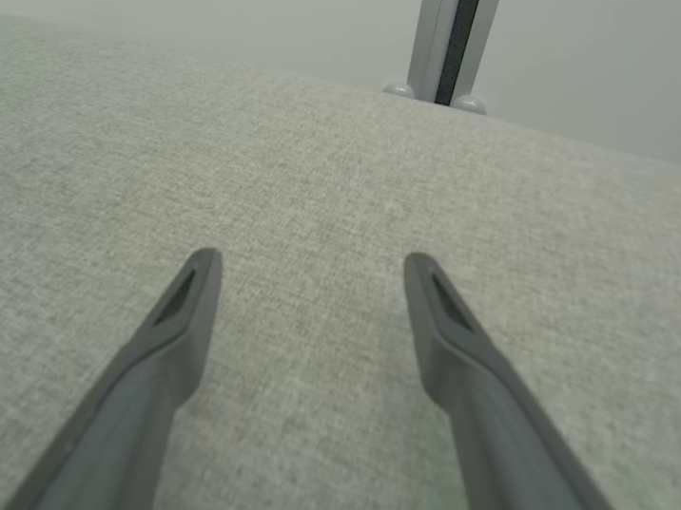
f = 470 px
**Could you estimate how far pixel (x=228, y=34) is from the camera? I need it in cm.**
Pixel (x=228, y=34) sits about 54.0 cm away.

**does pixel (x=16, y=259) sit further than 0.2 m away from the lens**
no

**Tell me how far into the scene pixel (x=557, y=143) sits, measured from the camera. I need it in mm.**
211 mm from the camera.

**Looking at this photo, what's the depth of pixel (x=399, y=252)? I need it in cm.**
Maybe 13.6 cm.

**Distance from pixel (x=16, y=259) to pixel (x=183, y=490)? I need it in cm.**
About 8.0 cm apart.

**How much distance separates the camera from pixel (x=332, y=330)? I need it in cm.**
It's roughly 11.3 cm from the lens.

